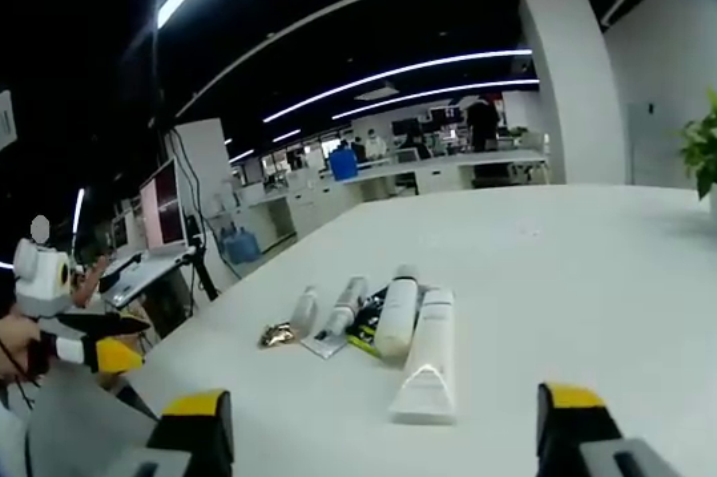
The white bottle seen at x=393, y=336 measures 1.6 inches across.
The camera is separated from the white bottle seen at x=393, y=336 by 11.7 inches.
